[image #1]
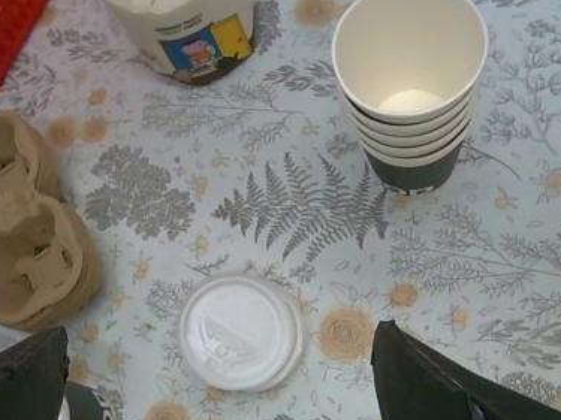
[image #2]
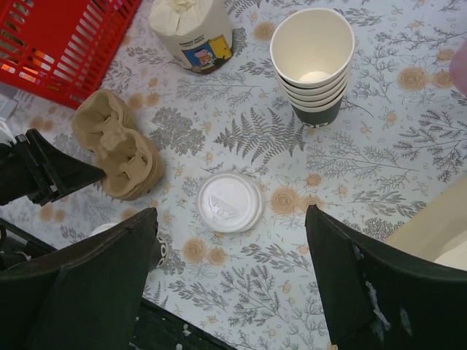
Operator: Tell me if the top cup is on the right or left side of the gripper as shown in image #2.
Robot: right
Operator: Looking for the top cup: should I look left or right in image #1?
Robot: right
